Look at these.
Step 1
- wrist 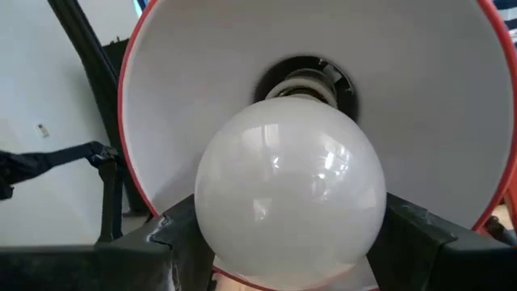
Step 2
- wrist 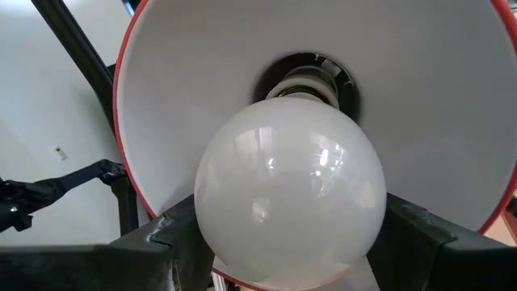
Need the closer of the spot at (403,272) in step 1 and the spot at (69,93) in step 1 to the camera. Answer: The spot at (403,272) in step 1 sits closer.
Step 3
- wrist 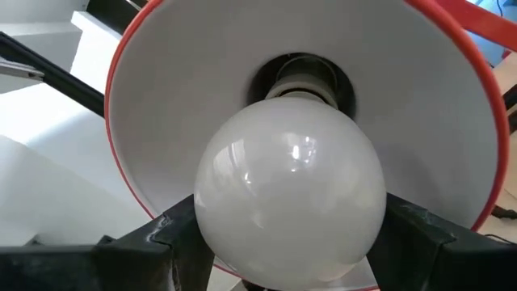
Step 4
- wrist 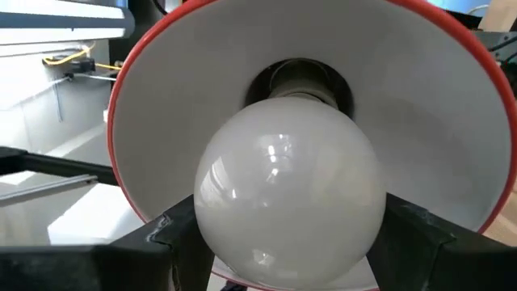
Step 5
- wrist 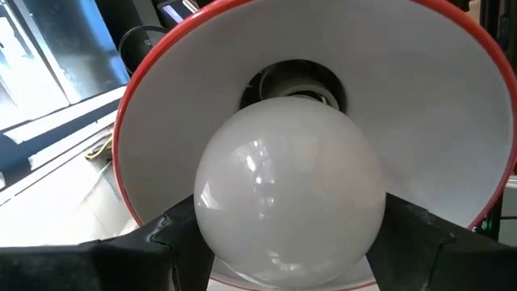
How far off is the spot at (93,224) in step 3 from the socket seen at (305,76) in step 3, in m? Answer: Just about 2.879 metres.
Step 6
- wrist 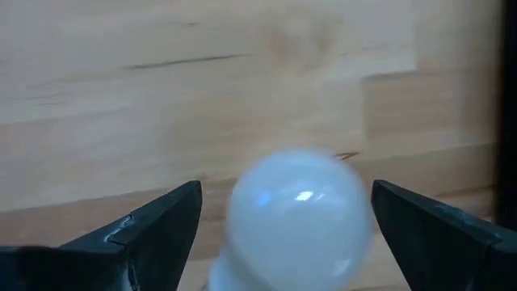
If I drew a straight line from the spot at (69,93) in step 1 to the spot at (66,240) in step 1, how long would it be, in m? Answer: The distance is about 1.484 metres.
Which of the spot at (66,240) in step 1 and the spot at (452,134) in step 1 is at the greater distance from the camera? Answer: The spot at (66,240) in step 1 is the more distant one.
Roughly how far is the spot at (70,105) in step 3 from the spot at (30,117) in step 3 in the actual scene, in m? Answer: Roughly 0.348 metres.
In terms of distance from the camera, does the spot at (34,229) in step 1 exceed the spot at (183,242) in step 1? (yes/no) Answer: Yes.
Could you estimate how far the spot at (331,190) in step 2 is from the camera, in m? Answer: It's 0.067 metres away.
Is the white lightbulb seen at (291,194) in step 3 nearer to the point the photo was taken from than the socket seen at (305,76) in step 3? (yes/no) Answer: Yes.
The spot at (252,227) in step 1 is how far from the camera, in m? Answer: Its depth is about 0.066 metres.
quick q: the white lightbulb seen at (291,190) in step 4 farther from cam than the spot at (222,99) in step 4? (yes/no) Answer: No.
